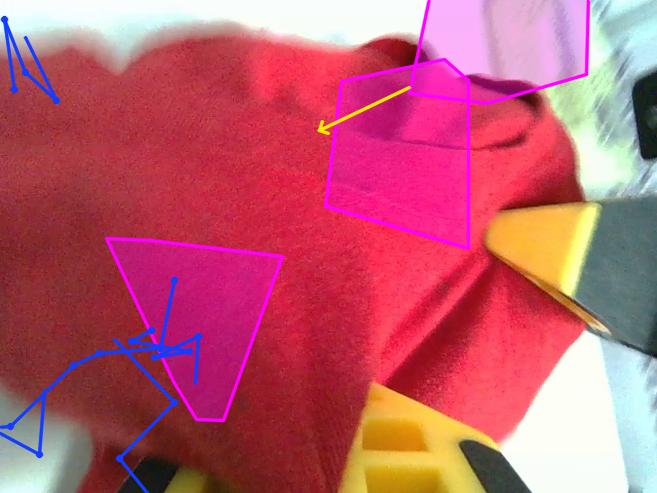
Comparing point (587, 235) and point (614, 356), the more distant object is point (614, 356).
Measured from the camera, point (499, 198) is 16 cm away.
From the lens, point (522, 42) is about 43 cm away.
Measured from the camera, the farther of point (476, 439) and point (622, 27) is point (622, 27).
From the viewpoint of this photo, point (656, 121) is 18 cm away.
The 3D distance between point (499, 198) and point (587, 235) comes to 3 cm.
